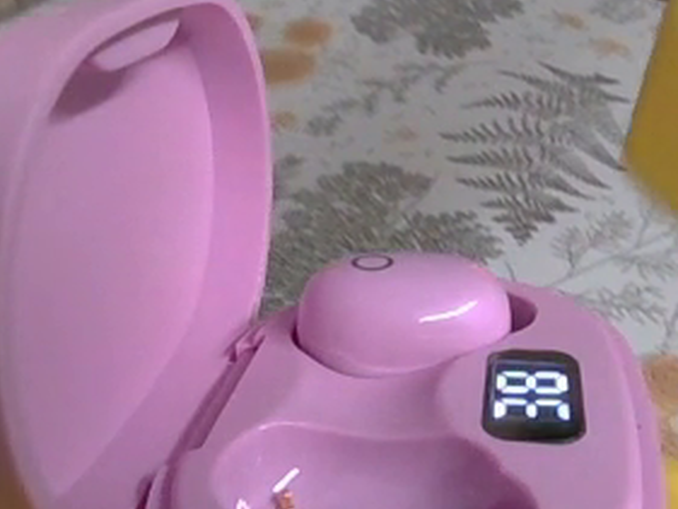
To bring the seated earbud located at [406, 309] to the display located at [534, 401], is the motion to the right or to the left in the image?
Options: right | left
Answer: right
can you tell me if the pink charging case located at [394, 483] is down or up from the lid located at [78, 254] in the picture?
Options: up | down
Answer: down
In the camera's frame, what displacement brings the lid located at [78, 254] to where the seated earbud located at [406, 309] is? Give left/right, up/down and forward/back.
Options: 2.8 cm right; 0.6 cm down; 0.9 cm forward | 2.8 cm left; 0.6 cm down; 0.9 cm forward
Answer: 2.8 cm right; 0.6 cm down; 0.9 cm forward
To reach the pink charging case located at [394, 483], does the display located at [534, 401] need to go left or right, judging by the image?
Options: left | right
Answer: left
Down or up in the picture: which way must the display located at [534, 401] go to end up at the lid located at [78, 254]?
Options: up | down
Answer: up
